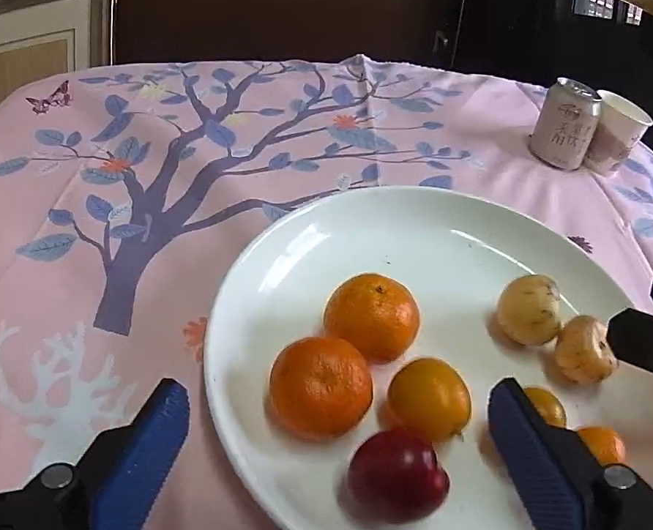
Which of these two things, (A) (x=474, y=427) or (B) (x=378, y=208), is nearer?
(A) (x=474, y=427)

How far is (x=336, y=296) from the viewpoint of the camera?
0.217 meters

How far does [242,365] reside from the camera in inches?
7.89

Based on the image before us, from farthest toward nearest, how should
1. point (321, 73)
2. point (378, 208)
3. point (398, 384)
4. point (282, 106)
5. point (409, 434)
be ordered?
1. point (321, 73)
2. point (282, 106)
3. point (378, 208)
4. point (398, 384)
5. point (409, 434)

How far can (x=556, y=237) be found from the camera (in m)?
0.283

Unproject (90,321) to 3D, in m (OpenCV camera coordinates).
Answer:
(-0.136, 0.032, 0.233)

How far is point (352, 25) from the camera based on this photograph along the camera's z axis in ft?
3.353

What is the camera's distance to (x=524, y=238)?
0.291 metres

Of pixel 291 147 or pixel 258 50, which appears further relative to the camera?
pixel 258 50

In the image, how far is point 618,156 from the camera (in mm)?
420

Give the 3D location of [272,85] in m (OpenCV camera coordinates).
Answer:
(-0.062, -0.204, 0.481)

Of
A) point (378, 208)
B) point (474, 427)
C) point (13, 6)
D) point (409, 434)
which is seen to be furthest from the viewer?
point (13, 6)

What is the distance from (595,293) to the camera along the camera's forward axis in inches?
10.15

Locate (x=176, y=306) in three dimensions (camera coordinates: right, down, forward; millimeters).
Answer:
(-87, 24, 251)

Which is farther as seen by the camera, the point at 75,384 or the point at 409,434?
the point at 75,384

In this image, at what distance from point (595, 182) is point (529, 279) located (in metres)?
0.278

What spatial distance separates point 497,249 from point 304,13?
3.075 feet

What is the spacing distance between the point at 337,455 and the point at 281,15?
3.482 feet

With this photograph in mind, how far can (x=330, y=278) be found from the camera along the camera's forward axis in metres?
0.266

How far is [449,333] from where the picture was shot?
0.251m

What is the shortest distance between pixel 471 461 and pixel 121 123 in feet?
1.353

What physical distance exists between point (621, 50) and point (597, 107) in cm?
96.9

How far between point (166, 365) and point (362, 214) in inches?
5.96
